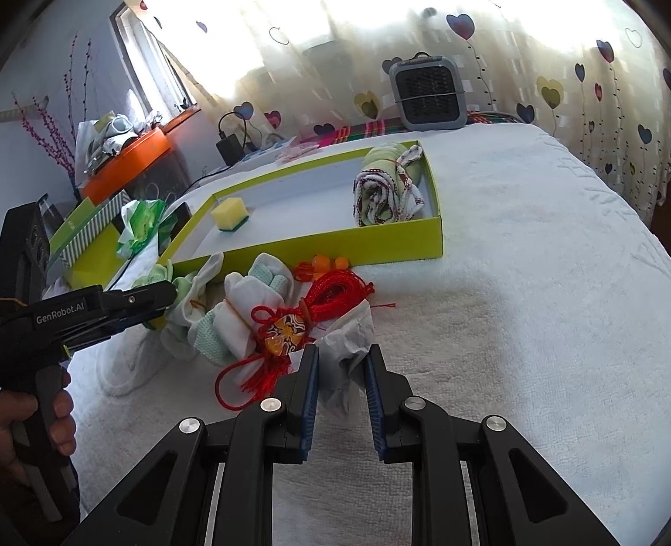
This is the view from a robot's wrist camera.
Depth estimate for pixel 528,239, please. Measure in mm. 157 mm
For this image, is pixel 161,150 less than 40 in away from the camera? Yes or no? yes
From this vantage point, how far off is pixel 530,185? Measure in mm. 199 mm
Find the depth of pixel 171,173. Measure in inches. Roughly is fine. 25 in
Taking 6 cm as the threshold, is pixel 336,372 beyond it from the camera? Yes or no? yes
